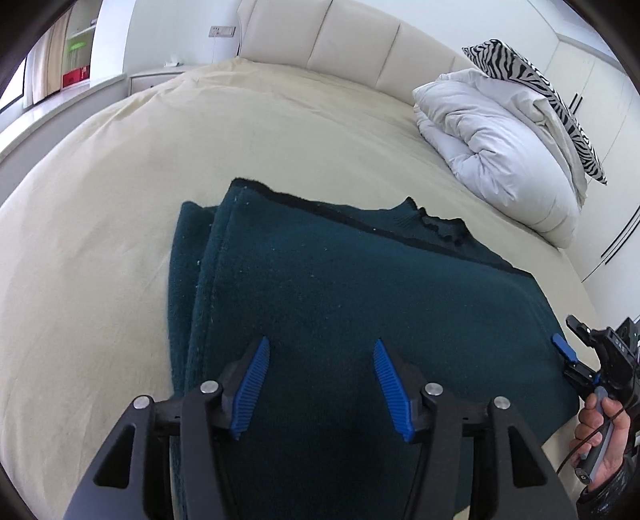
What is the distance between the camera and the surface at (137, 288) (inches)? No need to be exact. About 4 in.
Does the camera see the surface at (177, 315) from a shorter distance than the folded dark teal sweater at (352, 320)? yes
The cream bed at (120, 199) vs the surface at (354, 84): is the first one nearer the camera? yes
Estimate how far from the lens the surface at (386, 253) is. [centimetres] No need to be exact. Approximately 18 cm.
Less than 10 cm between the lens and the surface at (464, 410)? yes
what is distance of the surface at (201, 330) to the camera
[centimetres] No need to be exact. It's about 10 cm away.
